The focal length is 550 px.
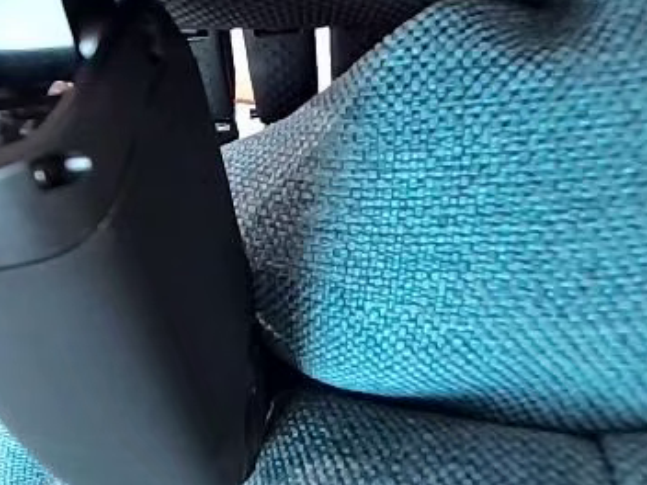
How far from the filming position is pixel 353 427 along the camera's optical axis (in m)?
0.078

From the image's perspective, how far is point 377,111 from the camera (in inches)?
2.63

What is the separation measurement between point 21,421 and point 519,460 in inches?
2.37

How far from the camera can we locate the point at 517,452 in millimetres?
72

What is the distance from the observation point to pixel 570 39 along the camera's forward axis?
0.063 metres

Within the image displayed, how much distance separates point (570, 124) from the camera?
0.062m

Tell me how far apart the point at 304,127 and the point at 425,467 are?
4.6 centimetres

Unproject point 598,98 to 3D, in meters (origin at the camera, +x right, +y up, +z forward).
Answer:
(0.031, 0.016, 0.062)

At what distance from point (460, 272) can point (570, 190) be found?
16 millimetres

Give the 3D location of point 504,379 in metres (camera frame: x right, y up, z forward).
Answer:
(0.022, -0.017, 0.071)

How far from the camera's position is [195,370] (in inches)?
2.63

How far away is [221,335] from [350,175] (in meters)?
0.026

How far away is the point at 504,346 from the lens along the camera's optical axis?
0.228ft

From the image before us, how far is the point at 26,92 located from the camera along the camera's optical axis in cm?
5.6

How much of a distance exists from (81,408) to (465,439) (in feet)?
0.153

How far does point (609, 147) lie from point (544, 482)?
0.040 m

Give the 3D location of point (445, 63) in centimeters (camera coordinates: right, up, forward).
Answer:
(1.5, 2.1, 6.4)

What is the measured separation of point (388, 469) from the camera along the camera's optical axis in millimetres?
73

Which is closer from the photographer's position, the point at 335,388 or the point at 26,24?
the point at 26,24
